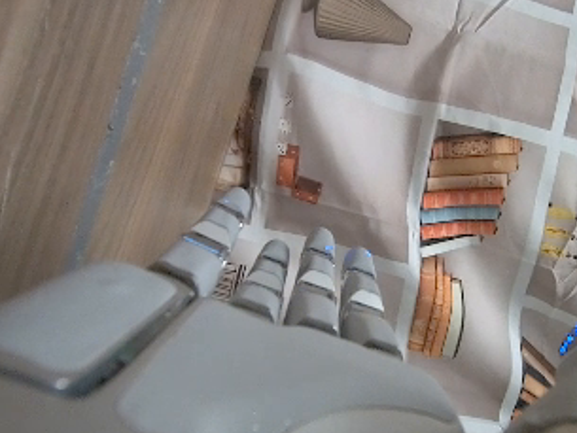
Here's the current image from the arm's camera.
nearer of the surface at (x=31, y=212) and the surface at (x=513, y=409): The surface at (x=31, y=212)
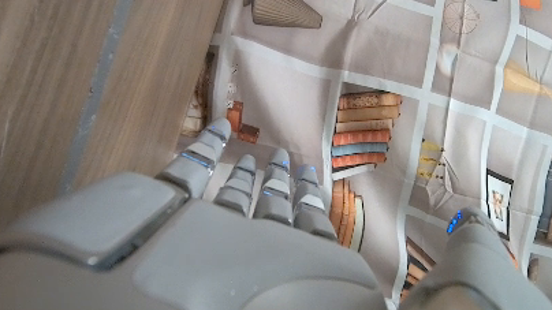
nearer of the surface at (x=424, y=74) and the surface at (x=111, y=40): The surface at (x=111, y=40)
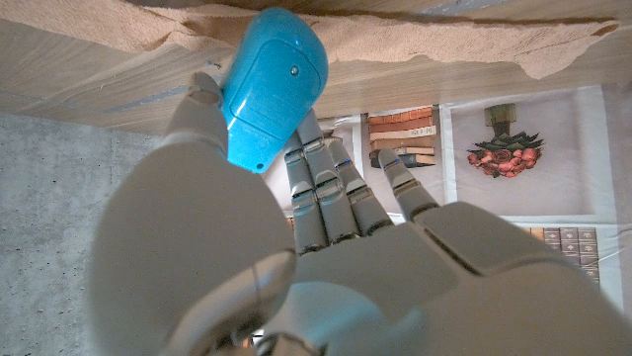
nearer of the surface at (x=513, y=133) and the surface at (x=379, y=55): The surface at (x=379, y=55)
